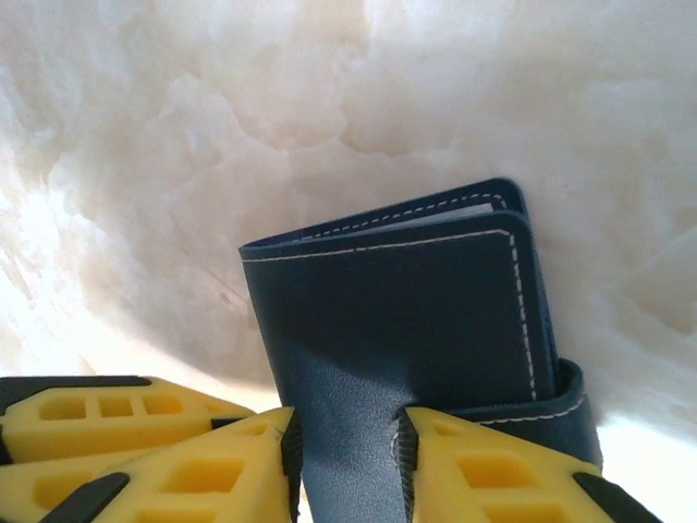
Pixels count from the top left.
[request] Is it the case that pixel (137, 70) is closer to the camera than pixel (61, 203)? Yes or no?
[reply] yes
[request] Looking from the camera, how much further away is pixel (199, 347) than pixel (416, 361)? A rough figure will do. Don't use digits.
[reply] seven centimetres
[request] Can you measure pixel (199, 347) to pixel (61, 203)? A rough figure will do. Don't use digits.
[reply] nine centimetres
